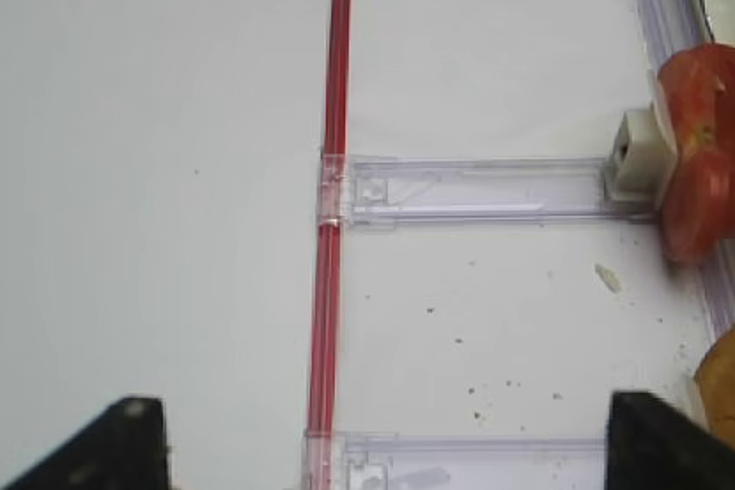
1. The tomato slice at column 719, row 96 left of the gripper? (yes/no)
no
2. Along the approach direction, how far is the tomato slice at column 719, row 96 past the fingertips? (in cm)
25.3
